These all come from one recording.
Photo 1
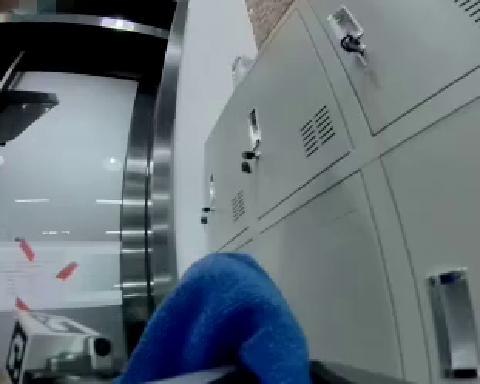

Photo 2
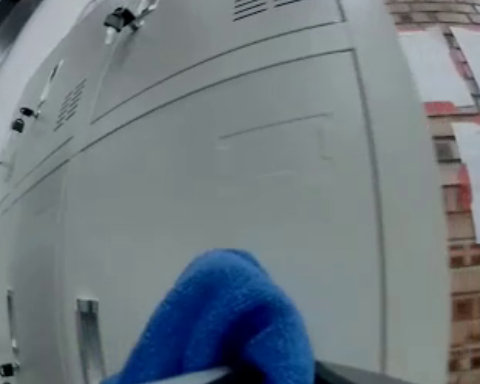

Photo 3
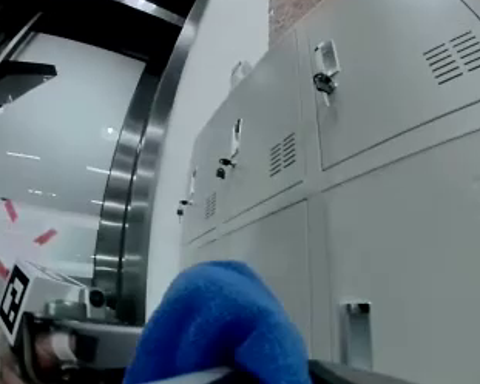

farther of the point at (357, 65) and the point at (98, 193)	The point at (98, 193)
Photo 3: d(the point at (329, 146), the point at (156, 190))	71.0 centimetres
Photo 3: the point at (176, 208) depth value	86.9 centimetres
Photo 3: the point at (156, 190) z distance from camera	87.7 centimetres
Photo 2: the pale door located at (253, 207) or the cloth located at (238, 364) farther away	The pale door
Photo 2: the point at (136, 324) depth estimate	14.4 centimetres
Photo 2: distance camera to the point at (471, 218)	35.5 centimetres
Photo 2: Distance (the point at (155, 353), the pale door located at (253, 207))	8.7 centimetres
